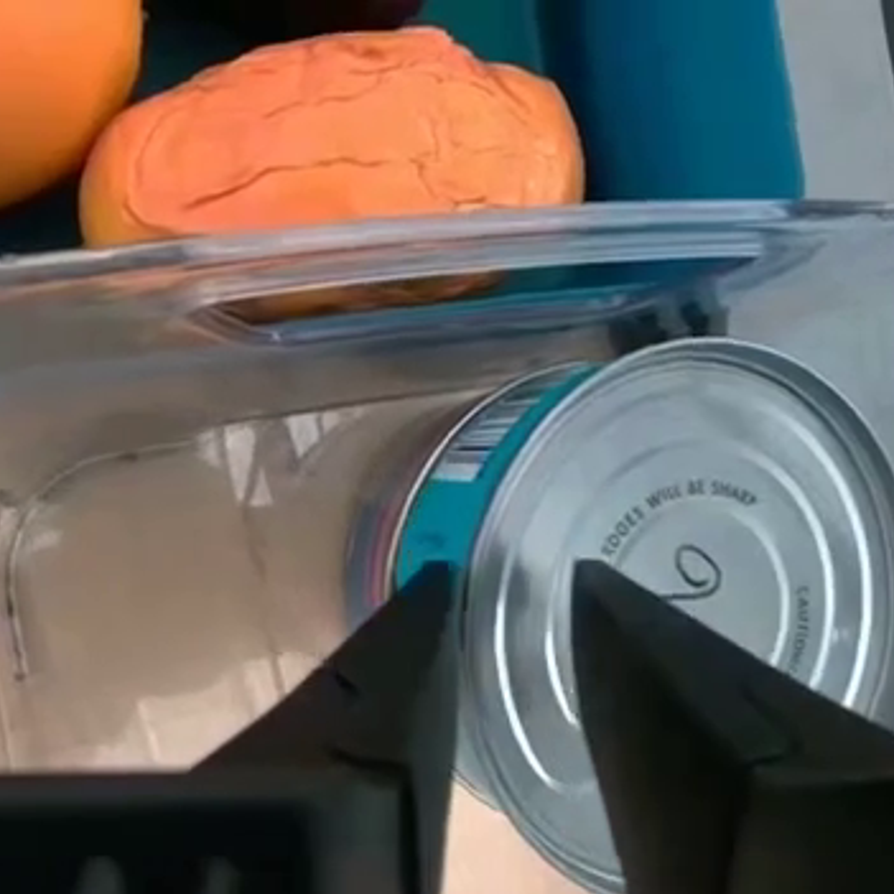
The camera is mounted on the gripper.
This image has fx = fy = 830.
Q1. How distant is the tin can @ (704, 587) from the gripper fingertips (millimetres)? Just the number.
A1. 28

